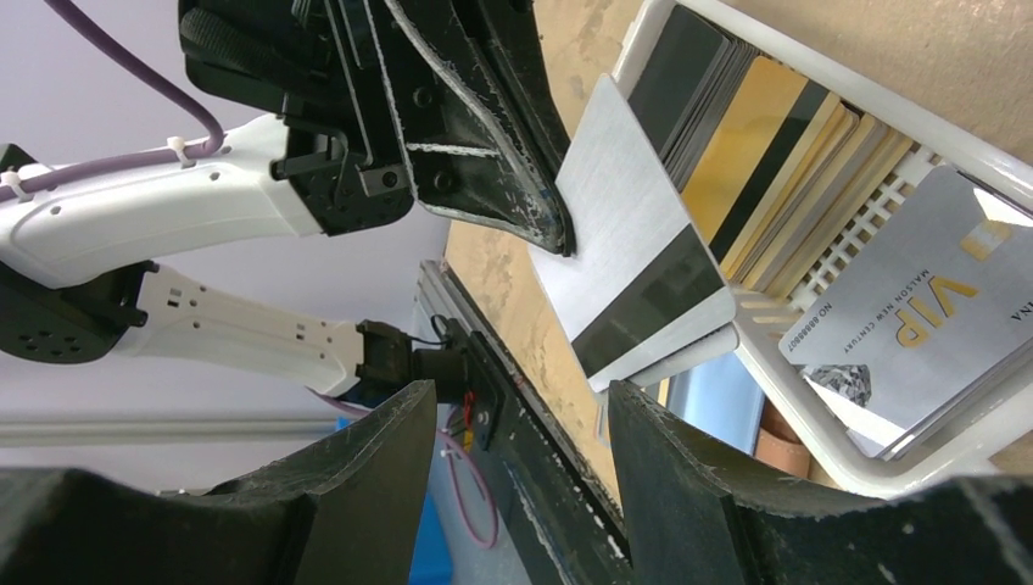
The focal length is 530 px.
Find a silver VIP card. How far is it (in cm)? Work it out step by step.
Position in the image: (916, 326)
Edge pixels: (858, 255), (992, 374)
Size in the image = sqrt((992 - 858)^2 + (374 - 255)^2) = 179 px
True size: about 5.3 cm
Depth = focal length * true size / size in the image = 530 * 5.3 / 179 = 15.7 cm
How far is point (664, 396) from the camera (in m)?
0.31
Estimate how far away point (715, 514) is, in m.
0.06
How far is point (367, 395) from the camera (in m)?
0.54
